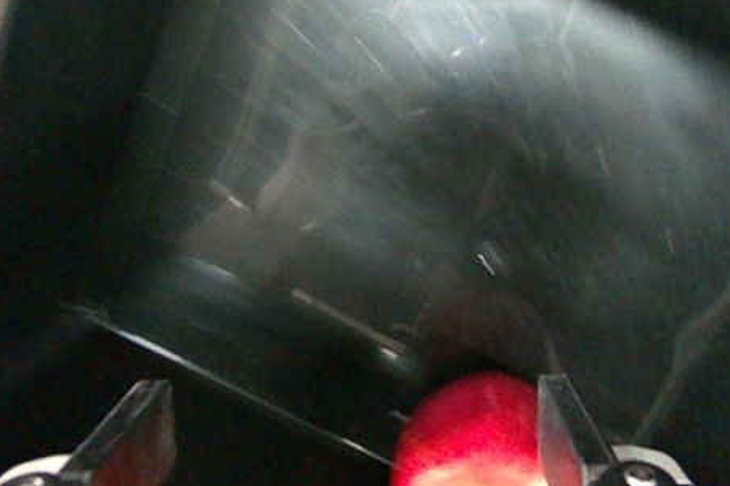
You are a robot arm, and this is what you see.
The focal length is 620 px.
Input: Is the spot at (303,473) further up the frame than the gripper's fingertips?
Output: No.
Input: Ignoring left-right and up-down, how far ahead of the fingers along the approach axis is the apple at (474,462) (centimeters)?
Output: Something like 5.0 centimeters.
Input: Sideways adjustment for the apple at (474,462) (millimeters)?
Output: Something like 37 millimeters right.
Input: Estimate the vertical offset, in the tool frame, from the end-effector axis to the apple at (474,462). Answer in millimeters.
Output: Move the gripper 51 millimeters down.
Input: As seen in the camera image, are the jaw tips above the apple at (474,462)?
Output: Yes.
